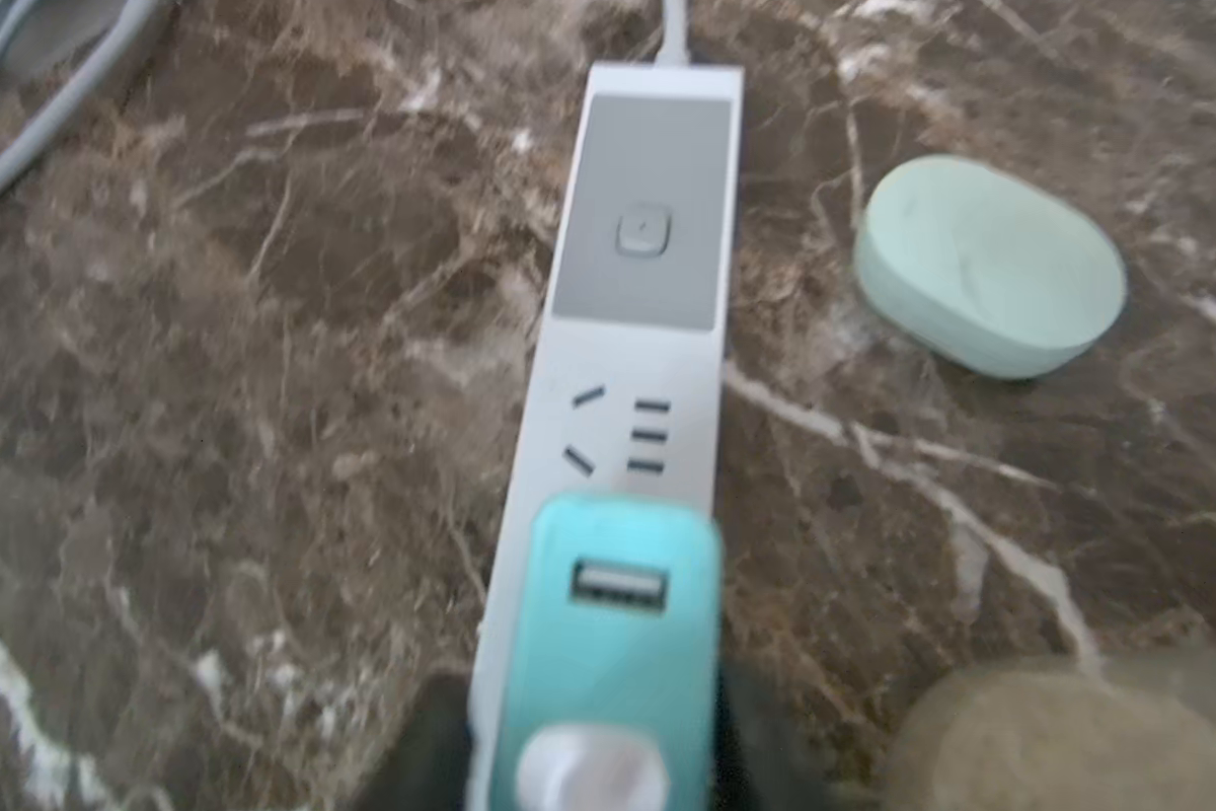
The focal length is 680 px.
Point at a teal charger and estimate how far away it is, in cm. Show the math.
Location: (617, 632)
Edge pixels: (509, 668), (715, 701)
Size in pixels = sqrt((715 - 509)**2 + (701 - 668)**2) = 209 px
Actual size ~ 2.7 cm
Distance from the camera = focal length * actual size / size in pixels = 680 * 2.7 / 209 = 8.8 cm
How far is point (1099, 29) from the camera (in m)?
0.219
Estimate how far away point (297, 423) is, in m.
0.190
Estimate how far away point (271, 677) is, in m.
0.163
